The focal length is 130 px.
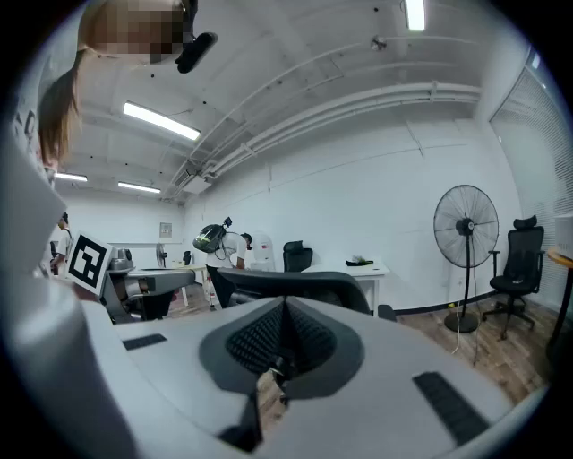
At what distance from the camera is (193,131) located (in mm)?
1524

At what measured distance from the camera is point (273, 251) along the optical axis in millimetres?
2210

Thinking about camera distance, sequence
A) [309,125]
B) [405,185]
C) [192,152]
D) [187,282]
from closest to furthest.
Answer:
[187,282], [405,185], [309,125], [192,152]

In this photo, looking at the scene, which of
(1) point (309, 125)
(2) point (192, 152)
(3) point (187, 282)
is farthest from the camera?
(2) point (192, 152)

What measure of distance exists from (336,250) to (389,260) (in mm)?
685

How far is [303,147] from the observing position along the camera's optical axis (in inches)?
82.29

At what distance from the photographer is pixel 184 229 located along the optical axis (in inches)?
162.47

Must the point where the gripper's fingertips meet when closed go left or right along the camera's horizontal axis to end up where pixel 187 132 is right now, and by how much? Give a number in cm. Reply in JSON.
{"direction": "left", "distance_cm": 149.1}

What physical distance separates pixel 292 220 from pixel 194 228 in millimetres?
3360

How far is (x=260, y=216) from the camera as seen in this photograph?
2399 millimetres

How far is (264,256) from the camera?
82.57 inches

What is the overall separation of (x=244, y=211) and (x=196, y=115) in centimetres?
208.0

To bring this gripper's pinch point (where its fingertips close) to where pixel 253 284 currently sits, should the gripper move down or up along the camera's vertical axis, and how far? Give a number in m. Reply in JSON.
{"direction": "down", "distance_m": 0.026}

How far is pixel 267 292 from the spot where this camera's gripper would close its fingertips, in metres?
0.078

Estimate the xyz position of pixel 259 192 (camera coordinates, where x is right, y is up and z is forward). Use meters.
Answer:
(-0.527, 0.676, 2.470)

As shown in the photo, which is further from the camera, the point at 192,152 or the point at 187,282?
the point at 192,152

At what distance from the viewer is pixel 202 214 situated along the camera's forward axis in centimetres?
348.1

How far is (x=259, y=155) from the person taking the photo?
8.459 feet

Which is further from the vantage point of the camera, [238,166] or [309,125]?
[238,166]

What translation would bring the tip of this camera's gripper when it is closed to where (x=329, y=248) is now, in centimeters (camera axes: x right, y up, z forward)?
(58.1, -23.1, 167.5)

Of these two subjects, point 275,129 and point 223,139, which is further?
point 223,139

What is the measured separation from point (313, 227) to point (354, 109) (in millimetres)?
1732

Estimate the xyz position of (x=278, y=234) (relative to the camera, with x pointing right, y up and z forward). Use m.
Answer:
(-0.133, -0.105, 2.184)

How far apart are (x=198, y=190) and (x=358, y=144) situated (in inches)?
151.08

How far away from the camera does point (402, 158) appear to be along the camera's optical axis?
1.354 m

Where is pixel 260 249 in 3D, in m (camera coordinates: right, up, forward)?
(-0.412, -0.343, 2.088)

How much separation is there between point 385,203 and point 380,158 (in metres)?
0.654
